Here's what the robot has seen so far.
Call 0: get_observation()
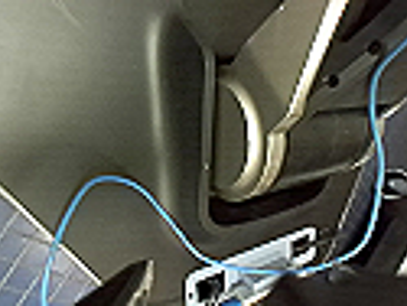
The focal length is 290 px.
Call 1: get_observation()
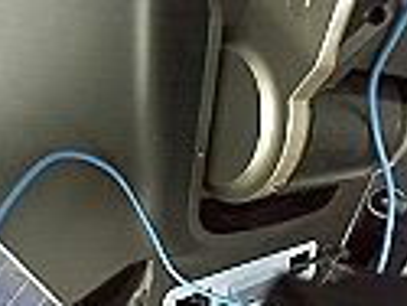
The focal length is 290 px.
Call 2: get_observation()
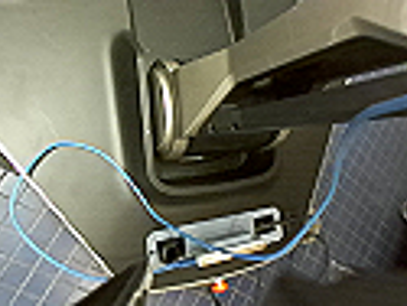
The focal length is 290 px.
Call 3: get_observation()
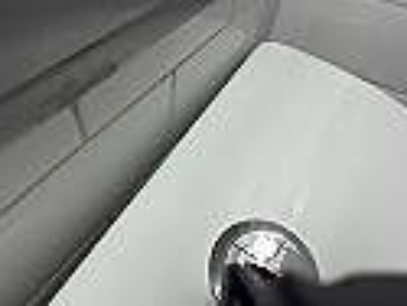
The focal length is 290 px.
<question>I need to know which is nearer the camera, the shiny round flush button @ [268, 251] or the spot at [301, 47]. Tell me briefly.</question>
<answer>The shiny round flush button @ [268, 251] is nearer the lens.</answer>
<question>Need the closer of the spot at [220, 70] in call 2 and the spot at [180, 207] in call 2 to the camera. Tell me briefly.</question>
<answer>The spot at [220, 70] in call 2 sits closer.</answer>
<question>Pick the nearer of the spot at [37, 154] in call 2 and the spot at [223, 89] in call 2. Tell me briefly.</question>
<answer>The spot at [223, 89] in call 2.</answer>
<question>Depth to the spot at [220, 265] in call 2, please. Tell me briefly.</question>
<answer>434mm, roughly.</answer>
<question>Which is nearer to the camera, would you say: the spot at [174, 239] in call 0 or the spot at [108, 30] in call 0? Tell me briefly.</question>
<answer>I'd say the spot at [108, 30] in call 0.</answer>
